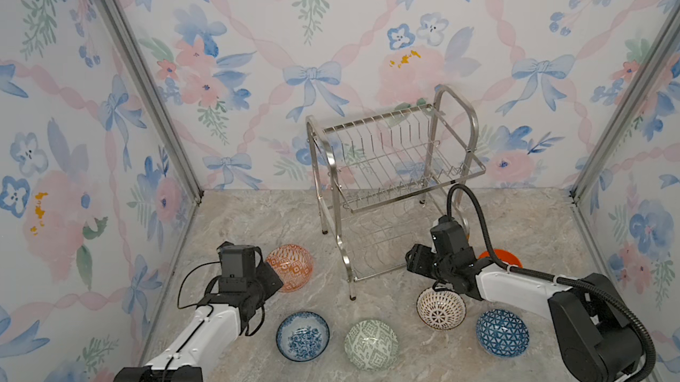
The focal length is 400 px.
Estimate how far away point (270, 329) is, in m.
0.95
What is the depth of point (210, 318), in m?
0.58
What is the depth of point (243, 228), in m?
1.14
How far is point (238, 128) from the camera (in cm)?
108.5
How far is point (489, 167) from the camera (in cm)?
119.4
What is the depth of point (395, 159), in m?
1.14
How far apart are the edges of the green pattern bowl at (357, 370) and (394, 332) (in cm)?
11.5
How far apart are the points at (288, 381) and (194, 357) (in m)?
0.42
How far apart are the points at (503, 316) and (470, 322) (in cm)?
8.0
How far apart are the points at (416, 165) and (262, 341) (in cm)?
65.4
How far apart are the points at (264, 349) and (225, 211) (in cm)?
46.7
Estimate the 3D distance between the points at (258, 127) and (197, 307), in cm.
60.4
